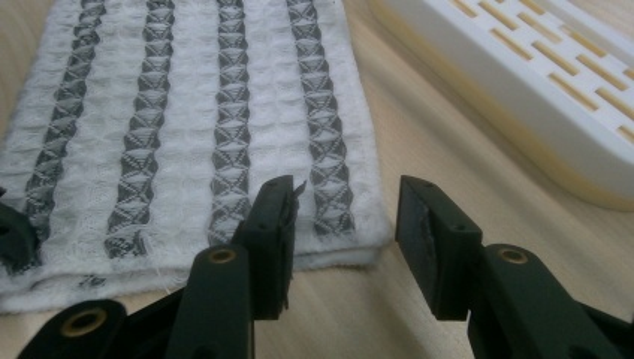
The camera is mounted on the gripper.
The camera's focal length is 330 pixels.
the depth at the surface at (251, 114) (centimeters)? Close to 13.4 centimeters.
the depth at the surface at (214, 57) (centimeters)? Close to 14.8 centimeters.
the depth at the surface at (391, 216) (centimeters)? Close to 11.5 centimeters.
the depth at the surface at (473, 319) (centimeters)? Close to 7.0 centimeters.
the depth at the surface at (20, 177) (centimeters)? Close to 12.1 centimeters.
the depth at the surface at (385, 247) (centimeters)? Close to 11.1 centimeters.
